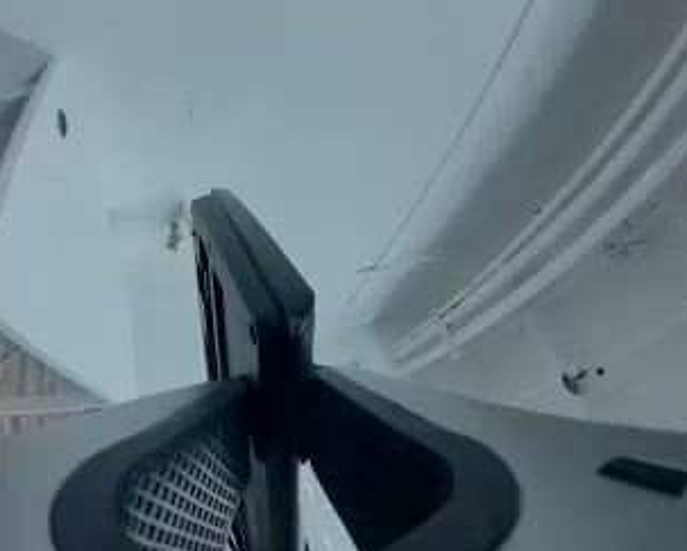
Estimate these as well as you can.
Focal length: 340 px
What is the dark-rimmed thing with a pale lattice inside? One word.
Gripper

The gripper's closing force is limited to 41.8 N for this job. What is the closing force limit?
41.8 N

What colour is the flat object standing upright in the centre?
It is black or very dark grey.

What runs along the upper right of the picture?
Long, pale parallel bars that look like pipes or rails run there.

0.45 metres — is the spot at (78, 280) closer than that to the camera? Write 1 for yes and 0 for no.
0

